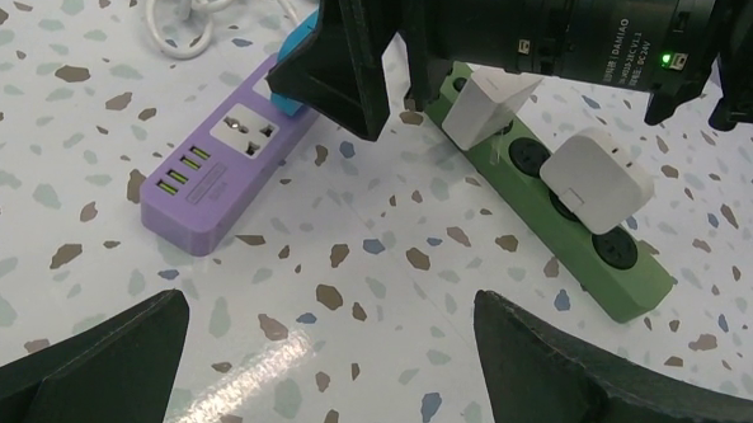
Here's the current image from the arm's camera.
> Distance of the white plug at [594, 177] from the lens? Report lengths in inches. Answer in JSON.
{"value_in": 12.9}
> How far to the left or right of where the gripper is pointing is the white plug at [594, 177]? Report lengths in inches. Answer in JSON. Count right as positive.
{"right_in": 6.6}
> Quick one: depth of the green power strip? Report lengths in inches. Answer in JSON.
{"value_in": 13.5}
